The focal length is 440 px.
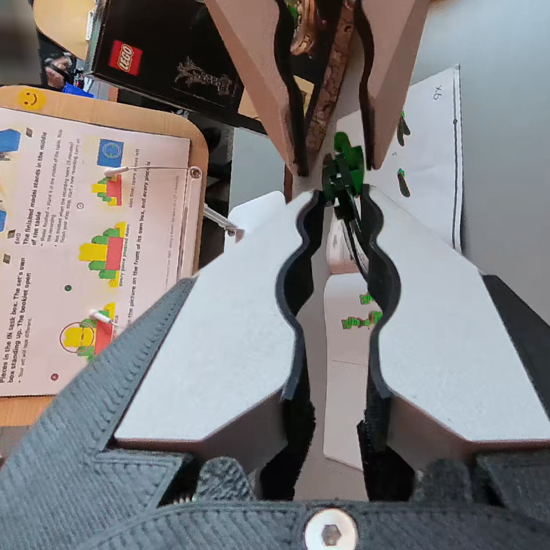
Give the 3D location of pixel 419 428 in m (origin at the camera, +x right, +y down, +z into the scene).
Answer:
(0.023, 0.023, 0.067)

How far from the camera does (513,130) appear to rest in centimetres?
32.8

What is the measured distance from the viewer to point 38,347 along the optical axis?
48.0cm

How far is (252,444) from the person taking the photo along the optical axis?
0.074m

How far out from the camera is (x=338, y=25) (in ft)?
1.634

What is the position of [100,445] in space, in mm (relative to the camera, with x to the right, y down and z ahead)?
(-24, 24, 72)

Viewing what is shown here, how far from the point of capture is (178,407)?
7.5cm

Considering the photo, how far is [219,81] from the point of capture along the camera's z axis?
463 mm

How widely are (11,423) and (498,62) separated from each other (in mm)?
558

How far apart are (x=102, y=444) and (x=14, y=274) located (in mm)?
465

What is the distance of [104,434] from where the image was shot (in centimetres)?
7.3

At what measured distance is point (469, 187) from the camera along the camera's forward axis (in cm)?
36.1

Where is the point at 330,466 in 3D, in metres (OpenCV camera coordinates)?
(0.065, 0.199, 0.480)

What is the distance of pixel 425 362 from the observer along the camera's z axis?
74 mm
